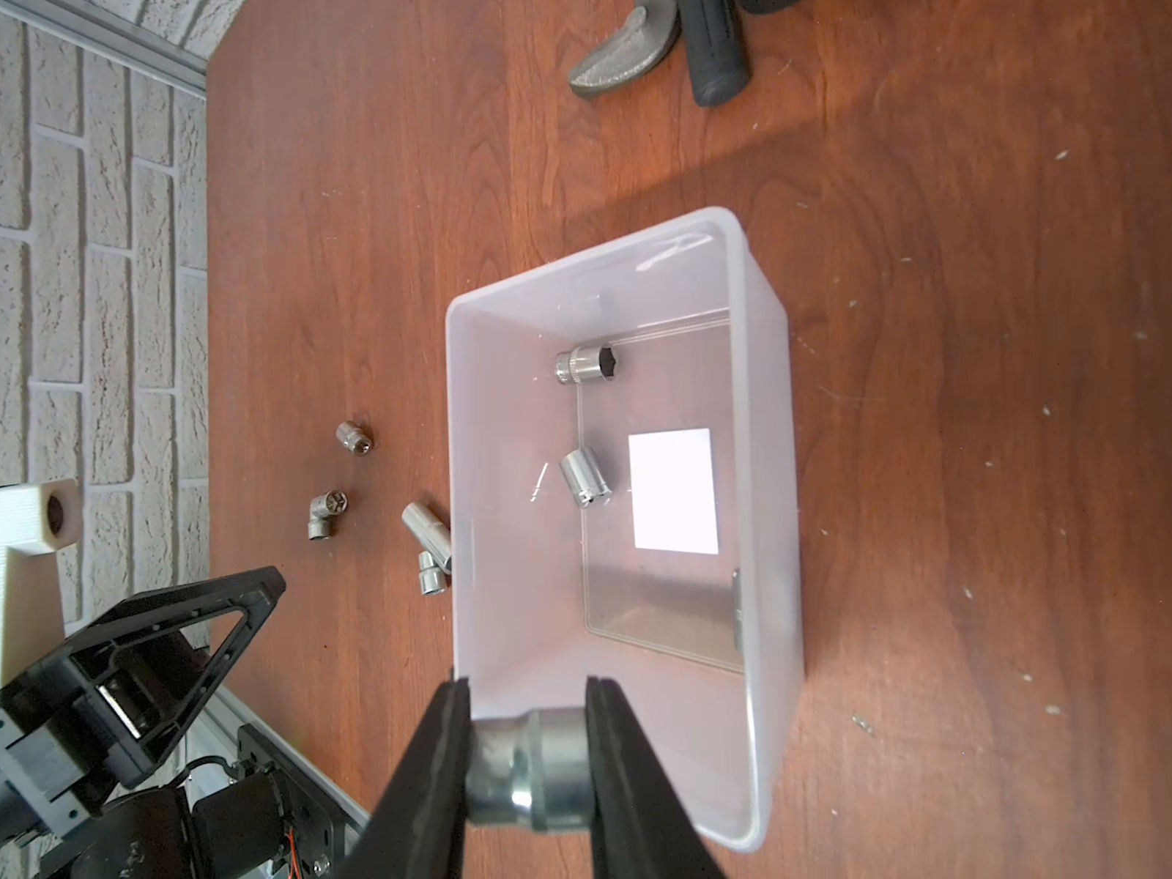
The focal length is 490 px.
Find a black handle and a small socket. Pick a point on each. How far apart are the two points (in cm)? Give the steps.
Black handle: pixel (718, 71), depth ≈ 17.9 cm
Small socket: pixel (587, 364), depth ≈ 20.8 cm
Difference in the image plane ≈ 10.6 cm
Depth difference = 20.8 − 17.9 = 2.9 cm
Distance = √(difference in the image plane² + depth difference²) = √(10.6² + 2.9²) = 11.0 cm
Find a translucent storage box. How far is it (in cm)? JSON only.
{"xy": [572, 602], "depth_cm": 22.4}
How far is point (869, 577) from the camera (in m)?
0.157
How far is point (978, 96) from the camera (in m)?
0.141
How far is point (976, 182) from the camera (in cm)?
14.1
